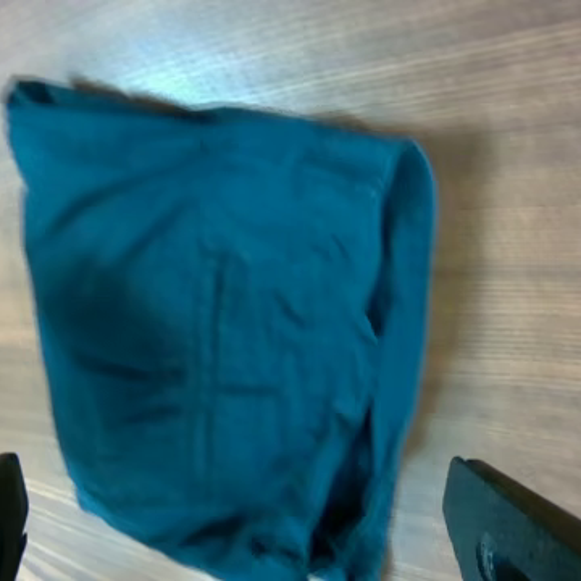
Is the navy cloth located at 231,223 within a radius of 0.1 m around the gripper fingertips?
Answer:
no
